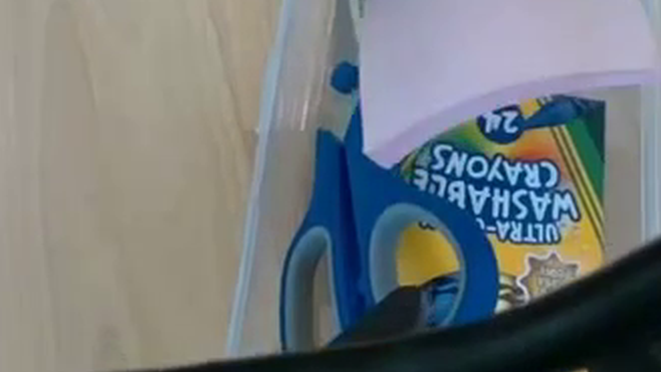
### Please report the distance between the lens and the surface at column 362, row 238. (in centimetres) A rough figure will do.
It's 19 centimetres away.

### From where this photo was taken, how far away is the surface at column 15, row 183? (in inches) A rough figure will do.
9 inches from the camera.

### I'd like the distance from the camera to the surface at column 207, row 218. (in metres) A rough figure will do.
I'd estimate 0.23 metres.

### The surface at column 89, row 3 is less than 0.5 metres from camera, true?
yes

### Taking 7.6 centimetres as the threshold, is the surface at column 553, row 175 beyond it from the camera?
yes

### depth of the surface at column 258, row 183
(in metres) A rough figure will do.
I'd say 0.24 metres.

